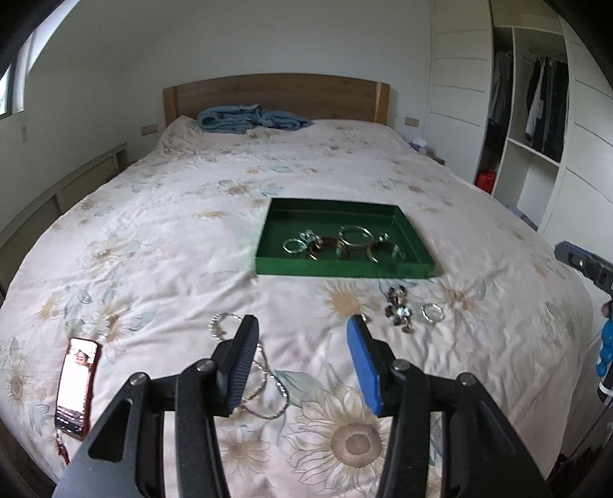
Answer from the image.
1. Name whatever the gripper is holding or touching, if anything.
Nothing appears to be held
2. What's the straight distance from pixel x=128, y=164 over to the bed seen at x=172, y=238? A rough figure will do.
Roughly 190 cm.
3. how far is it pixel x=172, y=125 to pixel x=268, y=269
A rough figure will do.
Estimated: 153 cm.
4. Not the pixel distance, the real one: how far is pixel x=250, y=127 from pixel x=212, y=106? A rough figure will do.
About 50 cm, straight-line.
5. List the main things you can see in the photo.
Bed, green tray, jewelry, phone, folded blue fabric, wardrobe, clothes
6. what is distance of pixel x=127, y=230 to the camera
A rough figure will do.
Estimated at 46 cm.
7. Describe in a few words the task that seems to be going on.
Sorting jewelry into a tray
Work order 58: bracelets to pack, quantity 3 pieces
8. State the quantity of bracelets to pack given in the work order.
The work order lists 3 pieces.
